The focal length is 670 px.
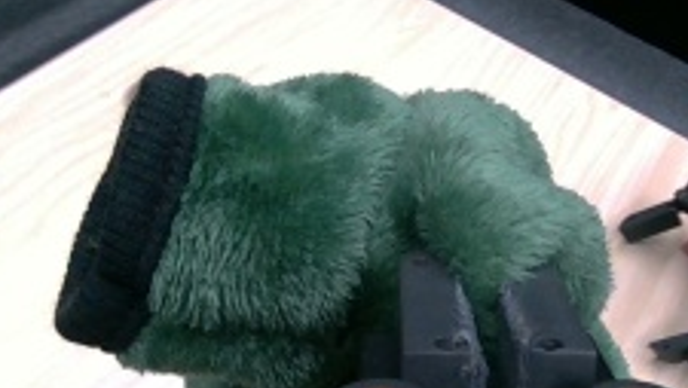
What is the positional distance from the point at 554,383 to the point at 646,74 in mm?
1614

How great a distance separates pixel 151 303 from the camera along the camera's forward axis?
10.0 centimetres

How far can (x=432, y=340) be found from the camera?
8.1 centimetres

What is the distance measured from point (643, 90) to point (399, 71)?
1.14 metres

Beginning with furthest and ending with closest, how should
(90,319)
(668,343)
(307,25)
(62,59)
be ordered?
1. (307,25)
2. (62,59)
3. (668,343)
4. (90,319)

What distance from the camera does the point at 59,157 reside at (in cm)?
46.6

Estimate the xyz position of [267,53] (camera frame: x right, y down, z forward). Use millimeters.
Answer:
(-59, -111, 549)

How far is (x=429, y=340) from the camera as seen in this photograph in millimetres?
81

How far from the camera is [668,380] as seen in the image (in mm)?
395

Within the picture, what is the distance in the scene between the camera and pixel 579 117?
0.54 metres

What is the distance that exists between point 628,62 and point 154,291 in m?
1.62

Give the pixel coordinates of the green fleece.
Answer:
[374, 197]

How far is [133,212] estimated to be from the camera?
0.10 meters

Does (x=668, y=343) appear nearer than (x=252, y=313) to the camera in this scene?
No

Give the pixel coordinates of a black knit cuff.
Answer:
(129, 212)

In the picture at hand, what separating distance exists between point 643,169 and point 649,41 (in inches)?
40.76

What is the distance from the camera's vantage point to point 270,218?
10.4 cm

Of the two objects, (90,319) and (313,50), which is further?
(313,50)

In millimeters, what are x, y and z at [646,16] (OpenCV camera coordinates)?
(635, -372, 1369)
